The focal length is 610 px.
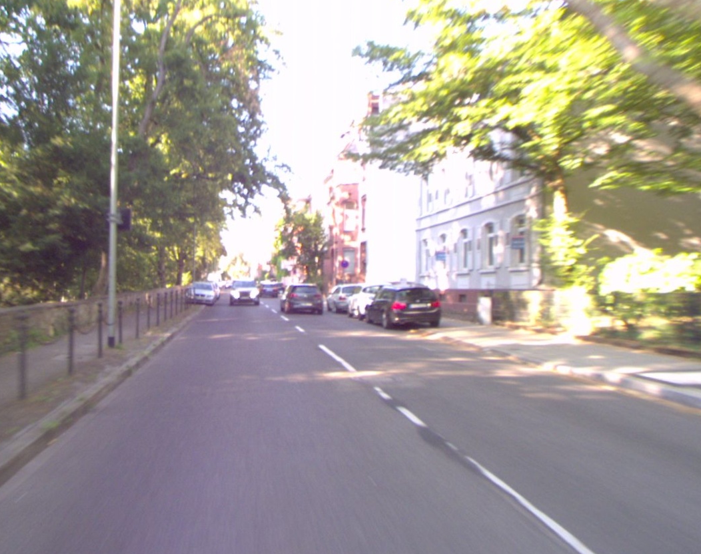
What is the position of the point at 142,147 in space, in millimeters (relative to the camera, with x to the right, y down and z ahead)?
(-7974, -4895, 21910)

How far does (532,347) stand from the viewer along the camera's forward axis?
14.9 m

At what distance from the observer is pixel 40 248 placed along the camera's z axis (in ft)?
47.9

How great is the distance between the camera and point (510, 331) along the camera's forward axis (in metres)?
19.1

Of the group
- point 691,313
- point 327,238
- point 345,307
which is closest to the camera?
point 691,313

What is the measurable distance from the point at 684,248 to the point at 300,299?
14.0 meters

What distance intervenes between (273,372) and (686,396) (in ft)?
19.9

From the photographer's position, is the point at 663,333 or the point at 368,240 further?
the point at 368,240

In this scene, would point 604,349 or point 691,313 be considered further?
point 604,349

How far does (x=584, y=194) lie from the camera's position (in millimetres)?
22654

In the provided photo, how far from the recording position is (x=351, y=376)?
33.8 feet

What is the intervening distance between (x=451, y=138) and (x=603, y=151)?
545cm

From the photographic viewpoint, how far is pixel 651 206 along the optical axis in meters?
23.1

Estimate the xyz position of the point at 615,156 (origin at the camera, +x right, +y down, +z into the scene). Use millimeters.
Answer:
(7447, -3500, 19600)

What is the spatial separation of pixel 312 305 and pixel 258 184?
29.2 ft

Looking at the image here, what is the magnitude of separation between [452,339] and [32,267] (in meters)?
11.4

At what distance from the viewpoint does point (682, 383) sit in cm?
1008

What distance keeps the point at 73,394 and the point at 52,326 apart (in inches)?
253

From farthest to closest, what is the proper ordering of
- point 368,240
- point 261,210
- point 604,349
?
1. point 368,240
2. point 261,210
3. point 604,349

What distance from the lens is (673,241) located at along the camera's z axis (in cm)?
2323

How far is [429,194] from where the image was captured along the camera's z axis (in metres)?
33.8

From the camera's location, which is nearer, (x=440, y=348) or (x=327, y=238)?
(x=440, y=348)

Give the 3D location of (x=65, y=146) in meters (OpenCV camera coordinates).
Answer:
(-7.89, -3.59, 15.59)
